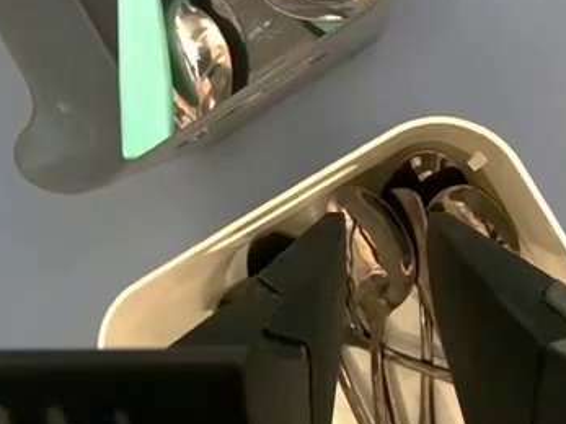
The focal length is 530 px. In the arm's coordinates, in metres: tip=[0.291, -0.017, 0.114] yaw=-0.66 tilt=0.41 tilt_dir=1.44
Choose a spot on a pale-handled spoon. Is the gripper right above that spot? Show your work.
Pale-handled spoon: pixel (145, 79)
Spot straight below the gripper: (432, 200)
Gap right in the picture ~ -0.105 m
Gap up in the picture ~ 0.045 m
Picture right, in the arm's axes = (cos(yaw), sin(yaw)) = (cos(-0.66), sin(-0.66)) = (0.790, -0.613)
Picture up, in the arm's axes = (-sin(yaw), cos(yaw)) = (0.613, 0.790)
Move = gap right * picture right + gap up * picture up = -0.105 * (0.790, -0.613) + 0.045 * (0.613, 0.790) = (-0.055, 0.100) m
Goal = tip + move = (0.291, -0.017) + (-0.055, 0.100) = (0.236, 0.083) m
Distance to move = sqrt((-0.055)**2 + 0.100**2) = 0.114 m
Lined up (within 0.02 m)? 0.114 >= 0.02, so no
